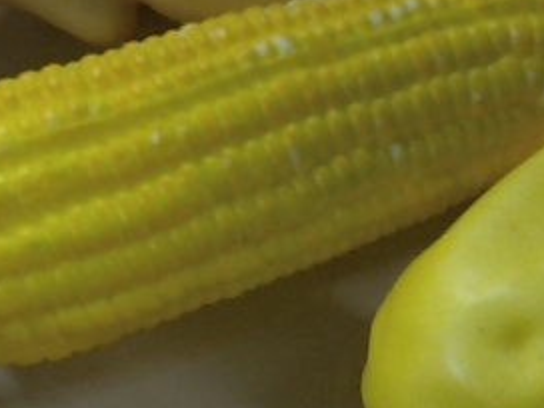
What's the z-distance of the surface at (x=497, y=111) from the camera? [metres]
0.174 m
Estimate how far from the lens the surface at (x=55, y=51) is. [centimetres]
22.7 cm
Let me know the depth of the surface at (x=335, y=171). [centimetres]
16.7 cm
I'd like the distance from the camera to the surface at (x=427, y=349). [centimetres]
15.5 cm
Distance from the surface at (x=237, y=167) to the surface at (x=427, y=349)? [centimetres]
4.5 cm
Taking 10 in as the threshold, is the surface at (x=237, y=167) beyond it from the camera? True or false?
false
